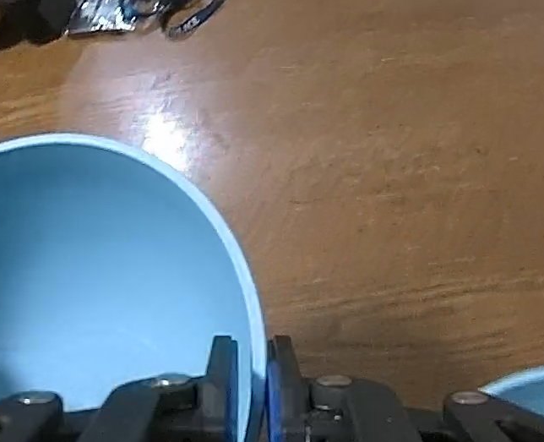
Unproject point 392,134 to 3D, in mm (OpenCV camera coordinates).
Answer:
(80, -57, 411)

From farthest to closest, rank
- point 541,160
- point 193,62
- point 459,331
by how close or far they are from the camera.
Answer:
point 193,62
point 541,160
point 459,331

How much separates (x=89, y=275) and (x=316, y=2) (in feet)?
1.238

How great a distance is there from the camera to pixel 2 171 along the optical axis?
178 mm

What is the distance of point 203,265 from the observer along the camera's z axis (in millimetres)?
174

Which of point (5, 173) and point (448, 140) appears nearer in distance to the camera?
point (5, 173)

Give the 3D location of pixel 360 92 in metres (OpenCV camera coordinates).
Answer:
(0.063, -0.091, 0.438)

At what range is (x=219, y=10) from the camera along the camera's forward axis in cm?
51.9

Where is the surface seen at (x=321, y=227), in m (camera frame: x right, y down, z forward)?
(0.030, 0.004, 0.382)

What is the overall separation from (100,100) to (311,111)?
0.568ft

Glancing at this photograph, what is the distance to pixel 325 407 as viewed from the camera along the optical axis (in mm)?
103

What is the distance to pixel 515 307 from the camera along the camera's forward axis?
0.331 m

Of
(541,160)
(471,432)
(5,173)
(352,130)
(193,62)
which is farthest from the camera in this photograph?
(193,62)

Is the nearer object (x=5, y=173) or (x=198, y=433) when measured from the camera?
(x=198, y=433)

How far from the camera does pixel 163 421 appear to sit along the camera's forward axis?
0.096 m

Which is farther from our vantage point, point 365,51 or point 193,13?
point 193,13

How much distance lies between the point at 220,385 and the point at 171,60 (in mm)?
422

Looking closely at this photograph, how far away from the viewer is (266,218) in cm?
39.4

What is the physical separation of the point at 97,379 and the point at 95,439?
0.407 ft

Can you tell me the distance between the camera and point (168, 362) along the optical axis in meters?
0.189

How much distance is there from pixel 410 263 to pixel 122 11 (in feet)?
1.131

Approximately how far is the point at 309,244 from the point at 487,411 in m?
0.291

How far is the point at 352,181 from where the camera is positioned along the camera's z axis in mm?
397
